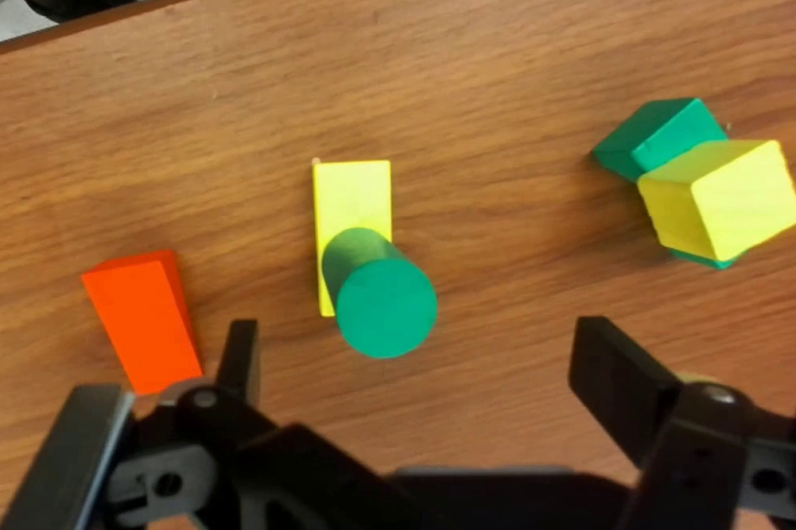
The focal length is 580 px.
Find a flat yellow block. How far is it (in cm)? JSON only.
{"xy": [355, 195], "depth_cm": 22.2}
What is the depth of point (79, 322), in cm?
24.4
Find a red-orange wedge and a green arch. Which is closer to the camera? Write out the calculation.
Red-orange wedge: pixel (145, 330), depth: about 23.0 cm
Green arch: pixel (666, 134), depth: about 20.4 cm
Depths: 20.4 < 23.0
Closer to the camera: green arch
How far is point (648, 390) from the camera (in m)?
0.13
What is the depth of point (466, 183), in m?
0.23
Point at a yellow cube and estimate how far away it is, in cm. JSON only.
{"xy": [738, 195], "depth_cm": 18.2}
